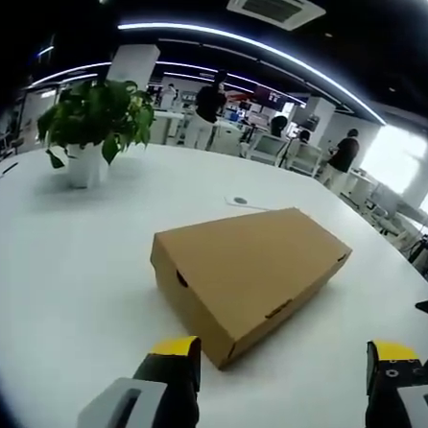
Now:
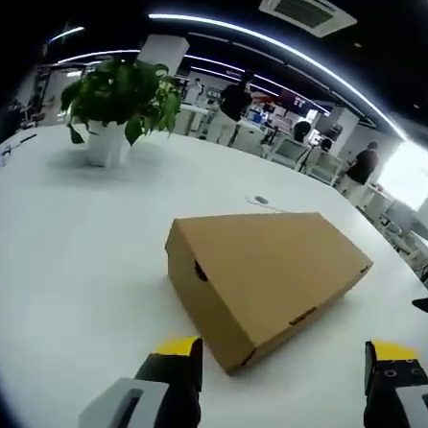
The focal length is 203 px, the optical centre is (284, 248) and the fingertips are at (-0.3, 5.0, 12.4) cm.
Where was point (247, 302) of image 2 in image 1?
[226, 301]
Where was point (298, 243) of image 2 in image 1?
[274, 240]
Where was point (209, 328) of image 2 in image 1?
[197, 328]
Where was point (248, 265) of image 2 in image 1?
[225, 267]
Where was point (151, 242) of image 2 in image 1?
[134, 254]
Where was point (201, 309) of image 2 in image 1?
[187, 311]
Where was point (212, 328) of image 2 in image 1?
[200, 328]
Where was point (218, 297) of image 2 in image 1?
[199, 300]
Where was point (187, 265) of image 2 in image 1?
[170, 274]
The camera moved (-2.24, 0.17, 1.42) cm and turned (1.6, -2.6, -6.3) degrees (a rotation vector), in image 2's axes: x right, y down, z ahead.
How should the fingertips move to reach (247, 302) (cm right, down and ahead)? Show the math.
In image 1: (226, 301)
Lens distortion: too large to triangulate
Estimated depth ≈ 16.1 cm
Right of the camera ≈ -3.1 cm
Down from the camera ≈ 4.5 cm
From the fingertips = (right, down, depth) - fingertips = (-3.1, 4.5, 16.1) - (-0.3, 5.0, 12.4) = (-2.8, -0.5, 3.7) cm
Between the fingers? no
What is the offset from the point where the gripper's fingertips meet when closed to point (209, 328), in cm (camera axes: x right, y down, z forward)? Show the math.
In image 1: (197, 328)
Lens distortion: too large to triangulate
Estimated depth ≈ 17.9 cm
Right of the camera ≈ -7.4 cm
Down from the camera ≈ 7.9 cm
From the fingertips = (right, down, depth) - fingertips = (-7.4, 7.9, 17.9) - (-0.3, 5.0, 12.4) = (-7.1, 2.9, 5.5) cm
Between the fingers? no
